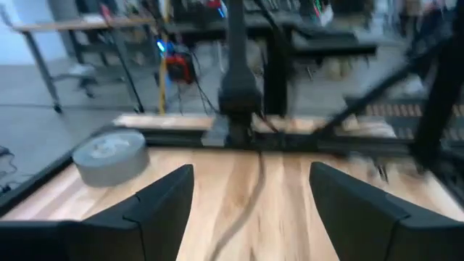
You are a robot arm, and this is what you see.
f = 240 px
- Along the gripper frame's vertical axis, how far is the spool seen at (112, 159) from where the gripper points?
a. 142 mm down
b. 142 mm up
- a. 142 mm down
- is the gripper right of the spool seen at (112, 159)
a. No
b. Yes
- b. Yes
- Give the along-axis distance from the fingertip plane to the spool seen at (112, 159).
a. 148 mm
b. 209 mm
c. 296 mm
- c. 296 mm
